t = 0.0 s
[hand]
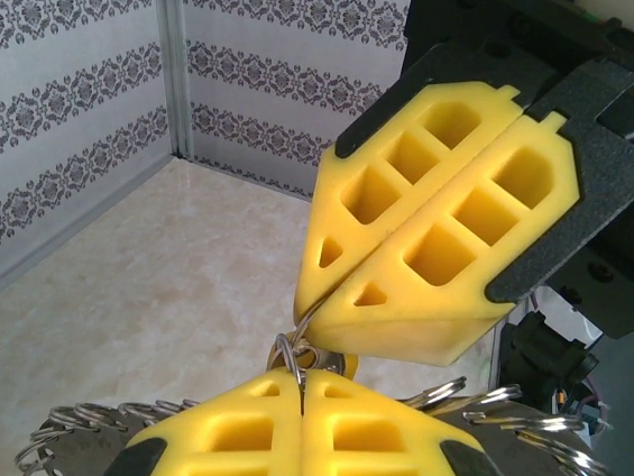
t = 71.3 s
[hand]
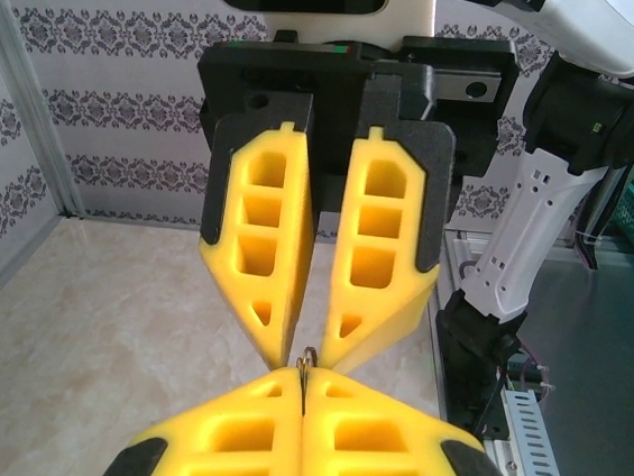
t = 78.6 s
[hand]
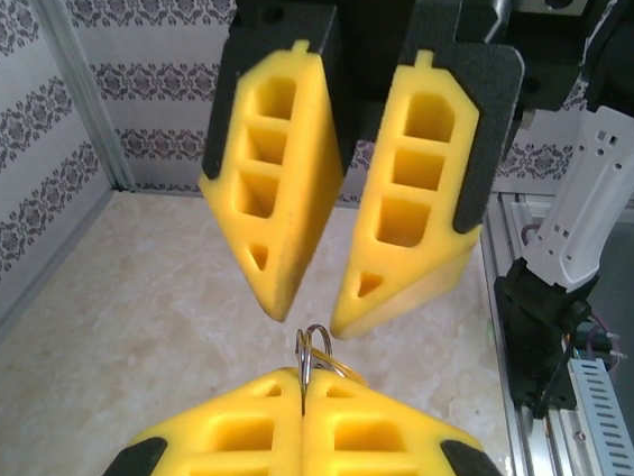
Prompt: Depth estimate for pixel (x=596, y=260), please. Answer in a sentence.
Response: From the look of it, pixel (x=596, y=260) is 46.4 cm from the camera.

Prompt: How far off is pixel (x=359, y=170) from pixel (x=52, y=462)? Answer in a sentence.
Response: Pixel (x=52, y=462) and pixel (x=359, y=170) are 65.0 cm apart.

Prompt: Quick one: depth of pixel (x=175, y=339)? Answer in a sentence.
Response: Looking through the camera, pixel (x=175, y=339) is about 62.8 cm away.

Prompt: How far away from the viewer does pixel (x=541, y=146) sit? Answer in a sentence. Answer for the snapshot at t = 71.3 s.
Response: From the look of it, pixel (x=541, y=146) is 41.4 cm from the camera.

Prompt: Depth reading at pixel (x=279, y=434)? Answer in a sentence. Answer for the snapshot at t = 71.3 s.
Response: The camera depth at pixel (x=279, y=434) is 6.7 cm.

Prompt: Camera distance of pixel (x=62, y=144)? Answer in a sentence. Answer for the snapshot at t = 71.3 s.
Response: In camera coordinates, pixel (x=62, y=144) has a depth of 84.0 cm.

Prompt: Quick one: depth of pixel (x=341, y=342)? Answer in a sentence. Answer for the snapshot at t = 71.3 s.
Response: Measured from the camera, pixel (x=341, y=342) is 10.8 cm away.

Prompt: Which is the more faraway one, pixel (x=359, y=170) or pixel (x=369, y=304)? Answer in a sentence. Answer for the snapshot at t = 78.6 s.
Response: Measured from the camera, the farther of pixel (x=359, y=170) and pixel (x=369, y=304) is pixel (x=359, y=170).

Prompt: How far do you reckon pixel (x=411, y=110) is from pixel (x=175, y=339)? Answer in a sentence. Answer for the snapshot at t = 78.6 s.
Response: Measured point to point, pixel (x=411, y=110) and pixel (x=175, y=339) are 60.1 cm apart.

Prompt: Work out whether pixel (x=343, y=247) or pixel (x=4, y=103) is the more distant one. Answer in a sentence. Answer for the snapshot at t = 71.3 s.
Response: Comparing pixel (x=343, y=247) with pixel (x=4, y=103), the object at greater depth is pixel (x=4, y=103).

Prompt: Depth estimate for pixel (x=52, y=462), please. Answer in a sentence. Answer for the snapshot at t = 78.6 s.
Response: The depth of pixel (x=52, y=462) is 50.8 cm.

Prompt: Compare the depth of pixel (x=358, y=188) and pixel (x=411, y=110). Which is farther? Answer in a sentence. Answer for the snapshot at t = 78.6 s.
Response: Depth comparison of pixel (x=358, y=188) and pixel (x=411, y=110): the farther is pixel (x=358, y=188).

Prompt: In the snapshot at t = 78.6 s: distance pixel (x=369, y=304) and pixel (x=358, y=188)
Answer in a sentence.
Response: Pixel (x=369, y=304) and pixel (x=358, y=188) are 78.7 cm apart.

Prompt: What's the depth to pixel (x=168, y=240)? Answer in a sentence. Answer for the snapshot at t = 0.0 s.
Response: The estimated depth of pixel (x=168, y=240) from the camera is 76.9 cm.

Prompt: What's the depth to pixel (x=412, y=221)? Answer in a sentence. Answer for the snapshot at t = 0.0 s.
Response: The camera depth at pixel (x=412, y=221) is 9.0 cm.

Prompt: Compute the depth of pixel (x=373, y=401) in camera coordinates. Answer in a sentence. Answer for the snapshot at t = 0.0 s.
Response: The estimated depth of pixel (x=373, y=401) from the camera is 7.7 cm.

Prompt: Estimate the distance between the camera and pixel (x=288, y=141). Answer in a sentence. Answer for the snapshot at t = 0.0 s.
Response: The z-distance from the camera to pixel (x=288, y=141) is 92.2 cm.

